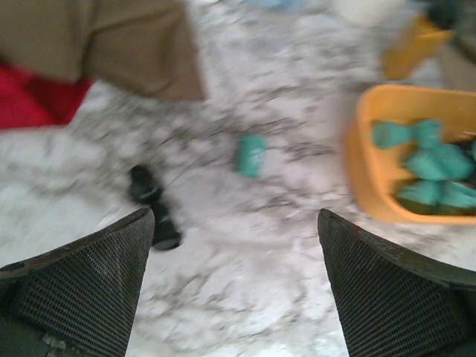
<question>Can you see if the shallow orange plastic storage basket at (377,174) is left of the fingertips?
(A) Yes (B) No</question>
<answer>B</answer>
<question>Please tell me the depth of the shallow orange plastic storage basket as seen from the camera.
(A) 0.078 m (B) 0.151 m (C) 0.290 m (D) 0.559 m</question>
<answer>C</answer>
